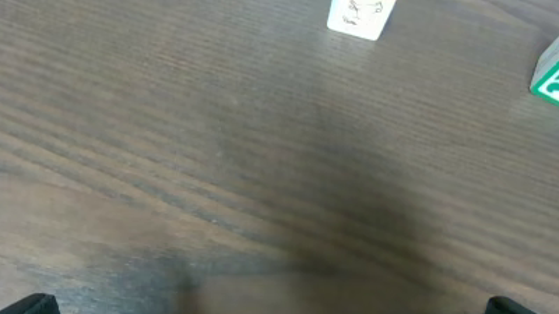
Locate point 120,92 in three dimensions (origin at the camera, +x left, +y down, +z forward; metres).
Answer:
(0.076, -0.031, 0.215)

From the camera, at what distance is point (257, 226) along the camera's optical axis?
0.635 ft

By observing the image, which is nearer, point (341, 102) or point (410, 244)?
point (410, 244)

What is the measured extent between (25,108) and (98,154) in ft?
0.138

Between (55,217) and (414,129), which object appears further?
(414,129)

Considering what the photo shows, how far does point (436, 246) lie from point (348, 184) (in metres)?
0.047

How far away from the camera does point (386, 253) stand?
0.647 feet

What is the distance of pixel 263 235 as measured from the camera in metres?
0.192

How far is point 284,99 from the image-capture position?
22.8 cm

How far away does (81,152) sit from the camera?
0.647ft

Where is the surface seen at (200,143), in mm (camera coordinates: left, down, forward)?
(37, -6, 209)

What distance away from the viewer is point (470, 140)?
23.4 centimetres

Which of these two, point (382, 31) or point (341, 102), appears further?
point (382, 31)

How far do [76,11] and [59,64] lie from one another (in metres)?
0.036

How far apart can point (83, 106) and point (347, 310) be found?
0.148 meters

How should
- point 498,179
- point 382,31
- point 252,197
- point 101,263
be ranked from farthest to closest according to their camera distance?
point 382,31
point 498,179
point 252,197
point 101,263

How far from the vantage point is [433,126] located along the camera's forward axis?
0.235 m

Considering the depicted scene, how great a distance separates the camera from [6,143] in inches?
7.64

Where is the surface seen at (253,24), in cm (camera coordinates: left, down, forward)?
(1.4, -7.3, 25.0)

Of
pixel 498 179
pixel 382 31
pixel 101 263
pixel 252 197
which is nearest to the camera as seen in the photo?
pixel 101 263

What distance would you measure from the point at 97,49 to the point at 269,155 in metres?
0.103

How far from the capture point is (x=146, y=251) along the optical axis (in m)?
0.181

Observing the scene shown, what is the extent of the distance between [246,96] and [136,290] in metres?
0.104
